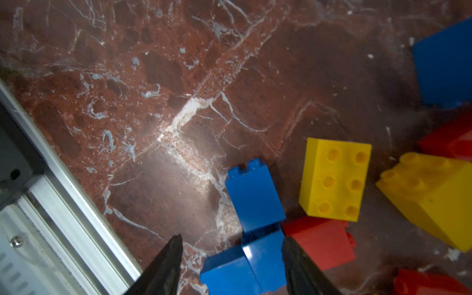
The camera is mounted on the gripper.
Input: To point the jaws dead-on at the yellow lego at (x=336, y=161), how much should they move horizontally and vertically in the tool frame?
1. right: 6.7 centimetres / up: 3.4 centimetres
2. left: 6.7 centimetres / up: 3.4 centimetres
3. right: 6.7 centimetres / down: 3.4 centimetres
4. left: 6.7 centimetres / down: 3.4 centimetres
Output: 1
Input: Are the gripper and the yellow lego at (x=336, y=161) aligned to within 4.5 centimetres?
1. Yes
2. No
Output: 2
